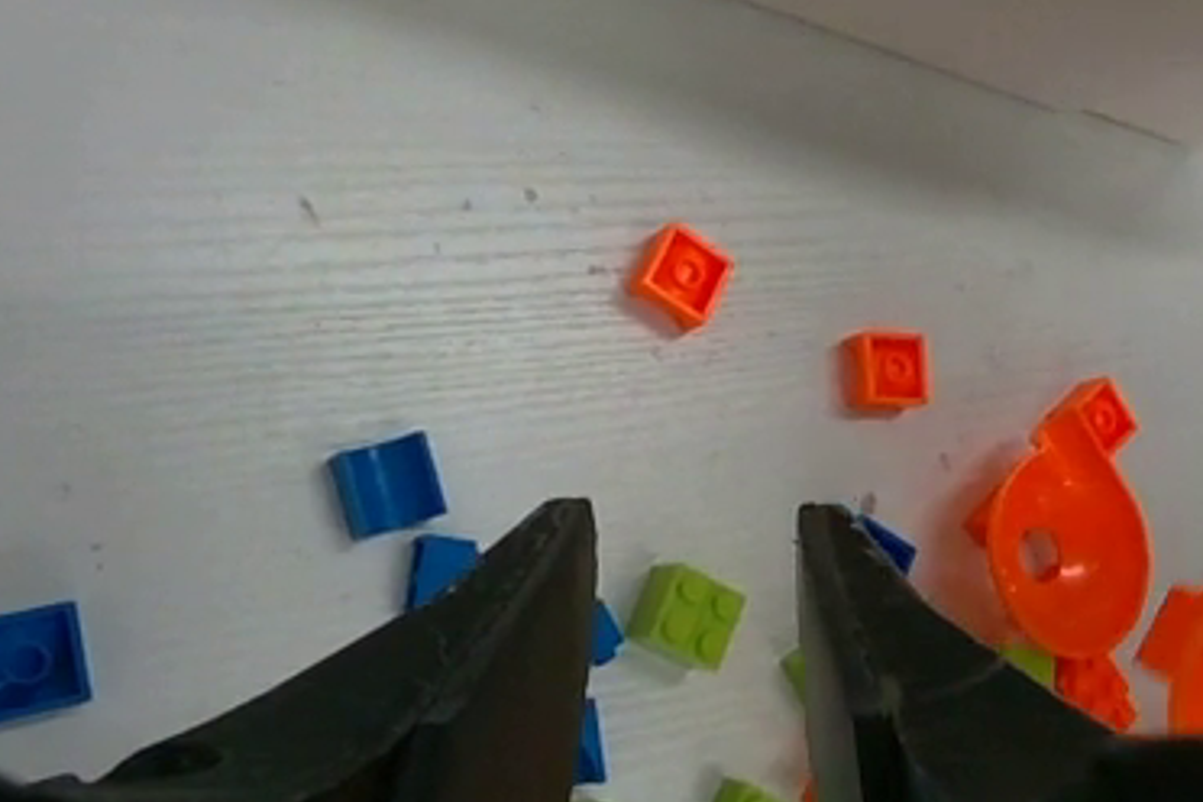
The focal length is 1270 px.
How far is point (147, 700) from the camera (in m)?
0.204
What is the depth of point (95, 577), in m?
0.204
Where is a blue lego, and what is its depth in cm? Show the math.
Location: (24, 661)
Opposite edges: (14, 612), (36, 713)
Span in the image = √((36 - 14)² + (713 - 612)²) = 103 px
True span ≈ 1.6 cm
Depth = focal length · true span / span in the image = 1270 · 1.6 / 103 = 19.7 cm
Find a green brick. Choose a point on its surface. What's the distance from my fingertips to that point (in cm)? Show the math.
Where the fingertips would meet: pixel (711, 528), depth ≈ 14.9 cm
Green brick: pixel (683, 616), depth ≈ 23.9 cm
Forward = object depth - fingertip depth = 23.9 - 14.9 = 9.0 cm
Right of the fingertips ≈ -0.9 cm
Down from the fingertips ≈ 2.6 cm
Straight-line distance = √(forward² + right² + down²) = √(9.0² + (-0.9)² + 2.6²) = 9.4 cm
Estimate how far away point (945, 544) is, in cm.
28.8
